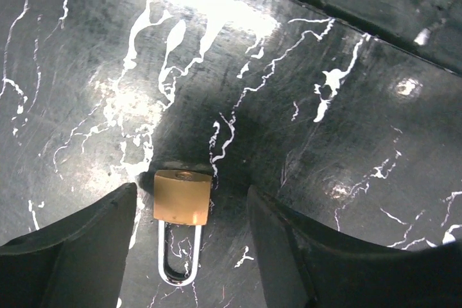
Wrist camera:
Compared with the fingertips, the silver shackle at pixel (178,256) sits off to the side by 0.3 inches left.
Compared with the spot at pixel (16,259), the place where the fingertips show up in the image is higher.
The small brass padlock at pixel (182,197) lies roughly 0.3 inches from the fingertips.
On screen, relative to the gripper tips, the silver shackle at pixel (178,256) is lower.
